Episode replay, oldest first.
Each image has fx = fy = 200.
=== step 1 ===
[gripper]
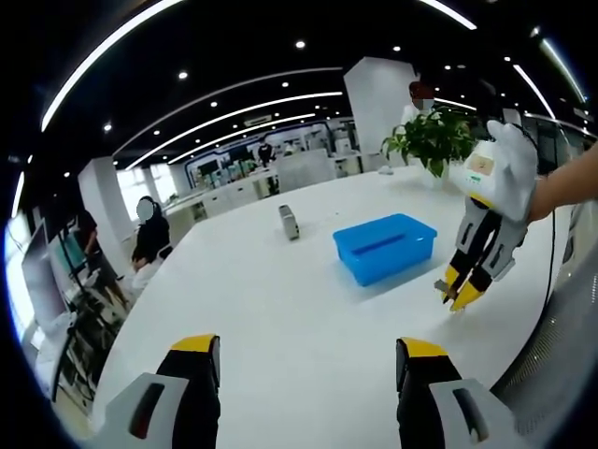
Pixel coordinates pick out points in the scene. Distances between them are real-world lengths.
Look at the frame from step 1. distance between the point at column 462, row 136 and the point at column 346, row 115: 5090 millimetres
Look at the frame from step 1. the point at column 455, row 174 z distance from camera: 803 millimetres
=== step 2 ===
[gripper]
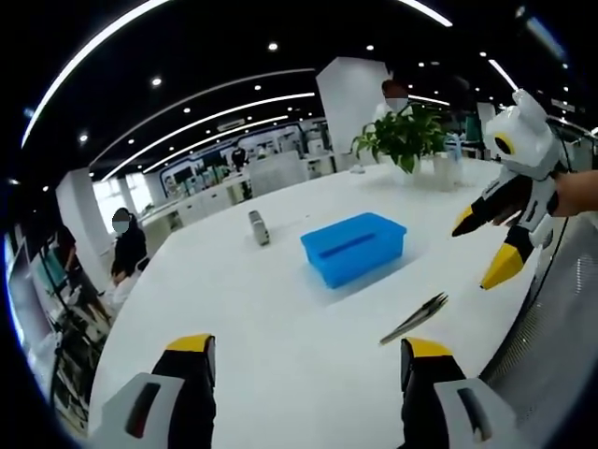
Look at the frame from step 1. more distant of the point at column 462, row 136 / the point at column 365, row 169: the point at column 365, row 169
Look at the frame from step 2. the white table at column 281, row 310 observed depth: 296 millimetres
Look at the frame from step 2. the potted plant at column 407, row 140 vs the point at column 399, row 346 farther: the potted plant at column 407, row 140
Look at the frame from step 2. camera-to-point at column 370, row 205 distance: 594 millimetres
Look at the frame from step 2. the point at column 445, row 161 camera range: 522 millimetres
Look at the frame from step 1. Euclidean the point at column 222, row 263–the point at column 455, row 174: 1152 millimetres
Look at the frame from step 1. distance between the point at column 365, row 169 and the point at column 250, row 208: 3155 millimetres
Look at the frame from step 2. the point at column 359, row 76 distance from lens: 2236 millimetres
